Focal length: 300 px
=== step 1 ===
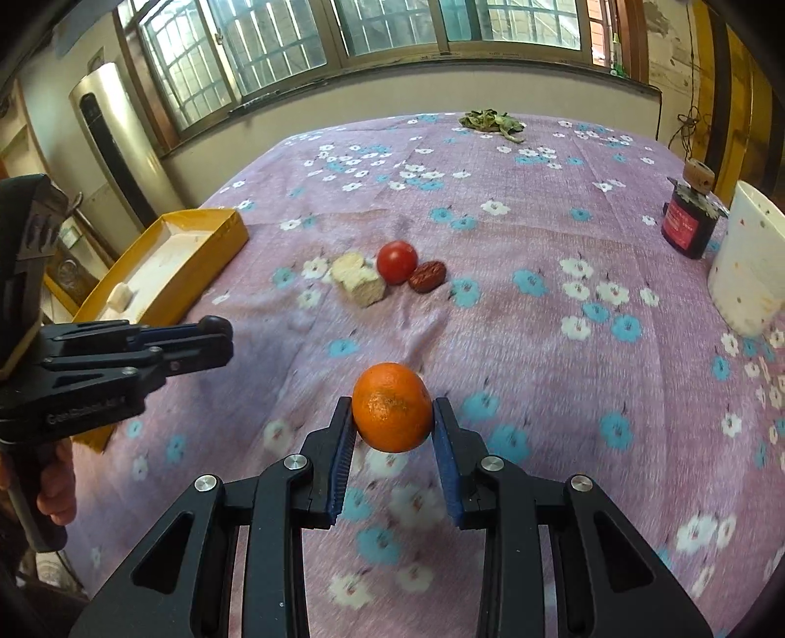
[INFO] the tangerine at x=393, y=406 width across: 0.03 m
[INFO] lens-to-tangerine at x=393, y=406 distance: 0.10 m
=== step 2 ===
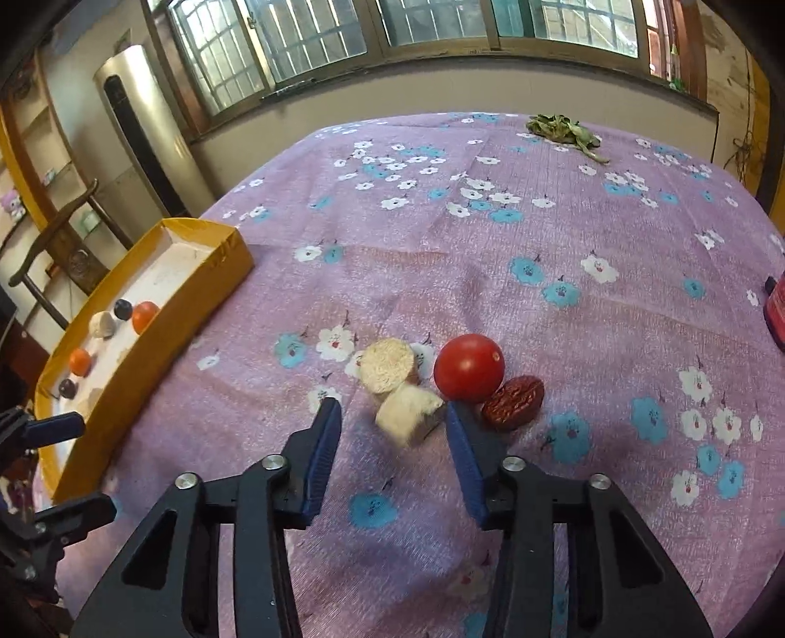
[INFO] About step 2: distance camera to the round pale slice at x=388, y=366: 0.14 m
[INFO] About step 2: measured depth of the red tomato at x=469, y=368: 0.12 m
